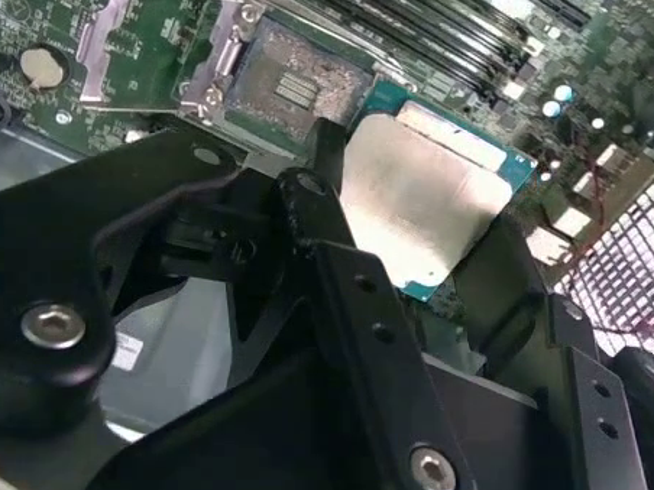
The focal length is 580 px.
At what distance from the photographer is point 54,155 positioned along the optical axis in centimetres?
31.0

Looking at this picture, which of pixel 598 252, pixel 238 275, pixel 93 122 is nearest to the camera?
pixel 238 275

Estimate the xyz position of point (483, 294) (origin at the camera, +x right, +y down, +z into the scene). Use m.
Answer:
(0.040, 0.012, 0.142)

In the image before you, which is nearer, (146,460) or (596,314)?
(146,460)

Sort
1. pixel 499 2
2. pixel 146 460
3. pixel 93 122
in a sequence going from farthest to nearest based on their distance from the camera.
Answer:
pixel 93 122 > pixel 499 2 > pixel 146 460

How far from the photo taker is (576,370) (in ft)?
0.310

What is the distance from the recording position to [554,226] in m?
0.286

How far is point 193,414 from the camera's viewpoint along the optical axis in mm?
70

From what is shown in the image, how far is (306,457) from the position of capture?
6.9 centimetres

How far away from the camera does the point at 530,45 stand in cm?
24.1

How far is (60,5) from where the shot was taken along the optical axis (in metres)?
0.272

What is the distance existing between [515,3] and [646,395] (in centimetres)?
20.2

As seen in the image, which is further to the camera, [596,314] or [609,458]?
[596,314]

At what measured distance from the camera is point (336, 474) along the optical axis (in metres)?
0.069

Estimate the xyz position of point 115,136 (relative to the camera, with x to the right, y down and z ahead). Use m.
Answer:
(-0.112, -0.058, 0.311)

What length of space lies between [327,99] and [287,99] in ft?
0.067

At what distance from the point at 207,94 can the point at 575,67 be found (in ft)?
0.590

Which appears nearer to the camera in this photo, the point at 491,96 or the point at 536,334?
the point at 536,334

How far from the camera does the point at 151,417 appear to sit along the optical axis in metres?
0.224

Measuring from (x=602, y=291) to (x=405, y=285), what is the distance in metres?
0.145

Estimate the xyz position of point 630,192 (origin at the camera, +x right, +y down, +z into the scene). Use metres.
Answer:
(0.147, -0.025, 0.265)

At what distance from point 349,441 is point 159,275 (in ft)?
0.169

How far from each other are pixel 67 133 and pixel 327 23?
152 mm
